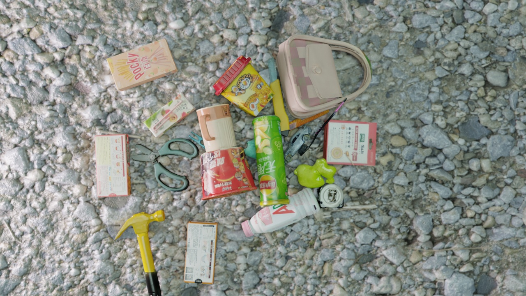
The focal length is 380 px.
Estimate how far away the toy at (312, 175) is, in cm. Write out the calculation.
Edge pixels: (297, 179), (336, 168)
True span ~ 10.1 cm
Span in pixels = sqrt((336 - 297)**2 + (179 - 168)**2) = 41 px
Distance from the camera = focal length * true span / span in pixels = 380 * 10.1 / 41 = 93.6 cm
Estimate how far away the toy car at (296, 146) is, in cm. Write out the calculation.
Edge pixels: (310, 128), (284, 160)
True span ~ 10.5 cm
Span in pixels = sqrt((310 - 284)**2 + (160 - 128)**2) = 41 px
Distance from the camera = focal length * true span / span in pixels = 380 * 10.5 / 41 = 97.3 cm
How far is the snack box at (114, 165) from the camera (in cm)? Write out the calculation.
Edge pixels: (111, 134), (114, 196)
True span ~ 15.8 cm
Span in pixels = sqrt((114 - 111)**2 + (196 - 134)**2) = 62 px
Distance from the camera = focal length * true span / span in pixels = 380 * 15.8 / 62 = 96.8 cm
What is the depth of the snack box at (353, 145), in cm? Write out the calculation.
Edge pixels: (323, 143), (376, 142)
True span ~ 13.6 cm
Span in pixels = sqrt((376 - 323)**2 + (143 - 142)**2) = 53 px
Distance from the camera = focal length * true span / span in pixels = 380 * 13.6 / 53 = 97.5 cm
